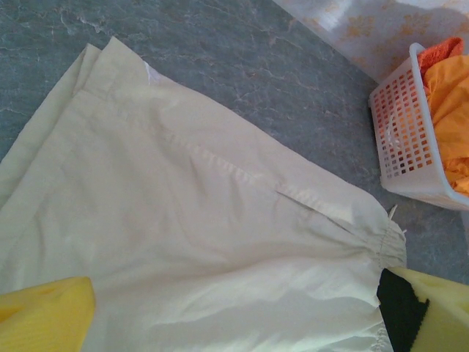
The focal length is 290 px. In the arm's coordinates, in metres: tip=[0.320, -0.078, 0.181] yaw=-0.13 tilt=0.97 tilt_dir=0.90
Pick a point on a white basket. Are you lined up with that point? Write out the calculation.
White basket: at (412, 174)
Where the gripper would land if lowered straight down: (114, 280)
Offset right in the picture ≈ 0.401 m
Offset up in the picture ≈ 0.143 m
Picture right, in the arm's axes = (cos(yaw), sin(yaw)) = (cos(-0.13), sin(-0.13)) = (0.992, -0.130)
Picture up, in the arm's axes = (-sin(yaw), cos(yaw)) = (0.130, 0.992)
Move = offset right × picture right + offset up × picture up = 0.401 × (0.992, -0.130) + 0.143 × (0.130, 0.992) = (0.416, 0.090) m
Goal = tip + move = (0.320, -0.078) + (0.416, 0.090) = (0.736, 0.012) m
Length of the move = √(0.416² + 0.090²) = 0.426 m
Lined up (within 0.02 m)? 0.426 ≥ 0.02, so no
